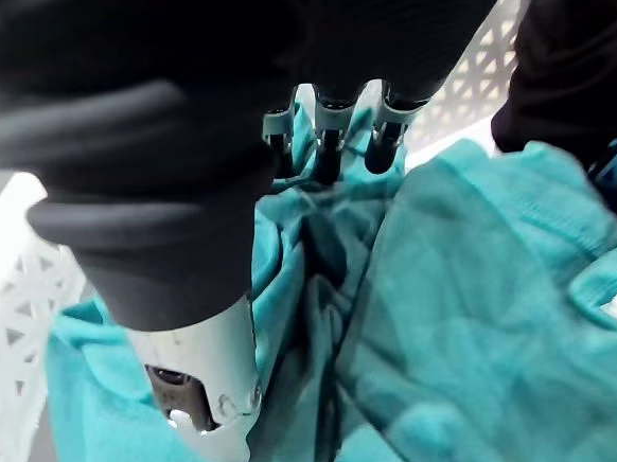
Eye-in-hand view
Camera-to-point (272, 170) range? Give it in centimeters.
The picture puts point (272, 170) at a depth of 6.2 cm.
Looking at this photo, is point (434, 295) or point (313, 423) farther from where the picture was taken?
Out of point (434, 295) and point (313, 423), the one further from the camera is point (434, 295).
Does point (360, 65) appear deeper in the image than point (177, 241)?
yes
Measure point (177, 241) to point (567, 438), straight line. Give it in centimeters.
The vector from point (177, 241) to point (567, 438) has a length of 14.8 cm.
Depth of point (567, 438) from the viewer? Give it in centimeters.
The z-distance from the camera to point (567, 438) is 11.3 cm.
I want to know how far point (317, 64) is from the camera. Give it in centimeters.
The camera sees point (317, 64) at a depth of 6.8 cm.
